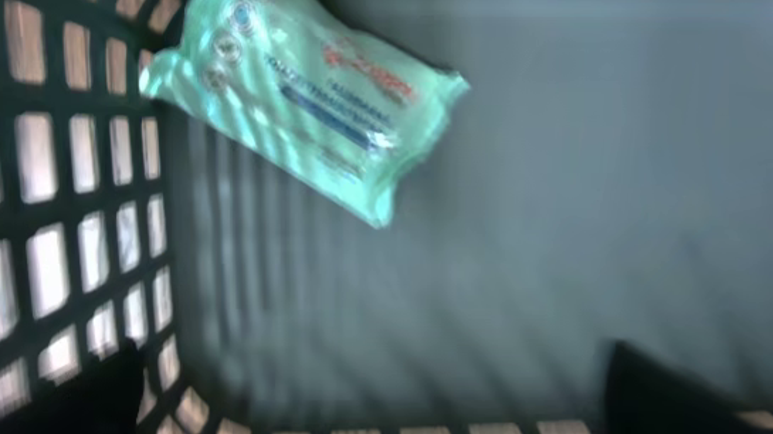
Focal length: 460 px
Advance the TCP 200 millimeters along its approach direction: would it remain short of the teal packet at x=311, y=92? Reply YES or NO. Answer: NO
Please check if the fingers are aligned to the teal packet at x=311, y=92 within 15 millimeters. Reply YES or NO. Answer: NO
